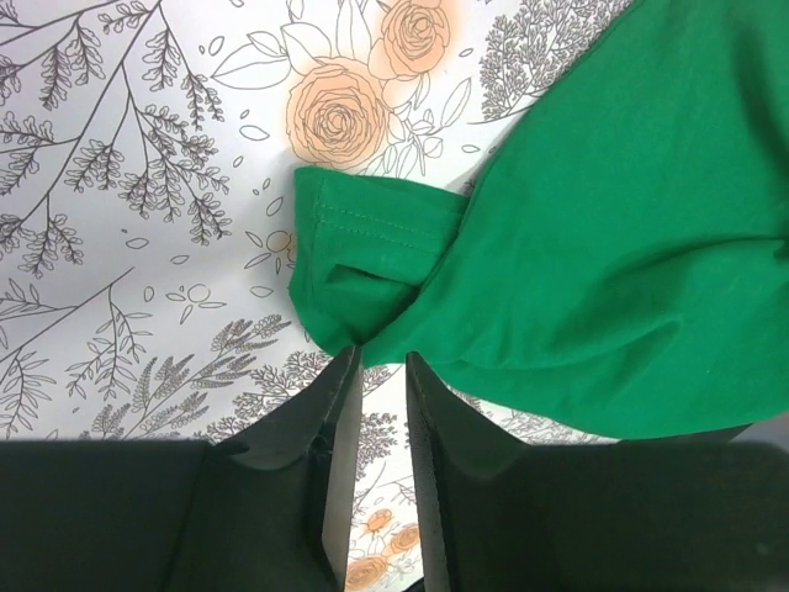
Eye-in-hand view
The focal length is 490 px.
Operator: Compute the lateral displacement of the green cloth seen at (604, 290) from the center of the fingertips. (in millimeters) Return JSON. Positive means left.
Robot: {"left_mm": -120}
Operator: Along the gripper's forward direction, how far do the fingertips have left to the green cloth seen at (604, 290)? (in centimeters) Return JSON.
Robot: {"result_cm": 9.0}
